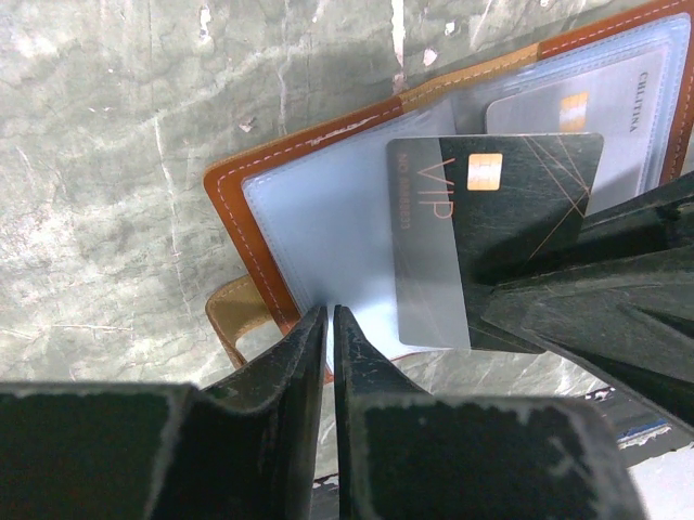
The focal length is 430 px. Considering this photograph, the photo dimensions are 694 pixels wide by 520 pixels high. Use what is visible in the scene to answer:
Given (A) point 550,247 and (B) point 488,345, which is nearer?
(A) point 550,247

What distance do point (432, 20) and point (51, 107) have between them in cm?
9.7

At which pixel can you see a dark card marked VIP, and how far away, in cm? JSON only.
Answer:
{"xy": [499, 216], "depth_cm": 11.9}

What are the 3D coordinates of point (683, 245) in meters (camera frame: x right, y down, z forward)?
(0.088, -0.005, 0.110)

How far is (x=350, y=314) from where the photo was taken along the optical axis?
0.136 metres

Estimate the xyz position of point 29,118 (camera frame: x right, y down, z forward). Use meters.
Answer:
(-0.074, -0.034, 0.099)

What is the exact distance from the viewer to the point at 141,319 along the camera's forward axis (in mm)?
137

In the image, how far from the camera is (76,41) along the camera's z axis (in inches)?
3.68

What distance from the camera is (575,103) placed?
0.404 feet

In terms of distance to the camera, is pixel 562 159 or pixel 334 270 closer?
pixel 562 159

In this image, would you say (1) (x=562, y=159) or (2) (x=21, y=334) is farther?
(2) (x=21, y=334)

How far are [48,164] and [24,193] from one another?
1.1cm

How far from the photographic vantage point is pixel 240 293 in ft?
0.454

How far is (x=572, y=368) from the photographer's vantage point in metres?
0.229

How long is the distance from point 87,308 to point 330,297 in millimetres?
76

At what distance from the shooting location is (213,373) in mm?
159

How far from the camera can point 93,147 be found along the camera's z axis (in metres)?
0.106

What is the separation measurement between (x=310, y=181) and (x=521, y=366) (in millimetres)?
156
